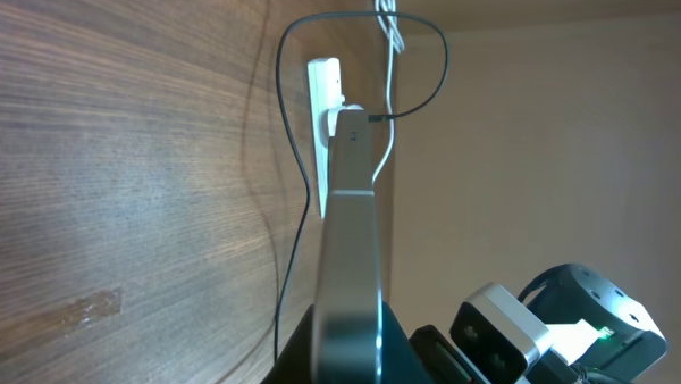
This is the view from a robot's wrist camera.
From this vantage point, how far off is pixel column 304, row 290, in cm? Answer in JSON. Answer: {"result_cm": 46.1}
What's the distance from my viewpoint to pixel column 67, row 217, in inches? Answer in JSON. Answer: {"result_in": 7.5}
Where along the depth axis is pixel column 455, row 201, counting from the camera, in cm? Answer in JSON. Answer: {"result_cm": 86.9}
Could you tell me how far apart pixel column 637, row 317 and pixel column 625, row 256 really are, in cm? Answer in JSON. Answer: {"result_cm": 67.9}
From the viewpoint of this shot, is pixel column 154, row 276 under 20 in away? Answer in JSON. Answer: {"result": true}
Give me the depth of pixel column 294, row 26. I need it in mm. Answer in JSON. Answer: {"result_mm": 394}
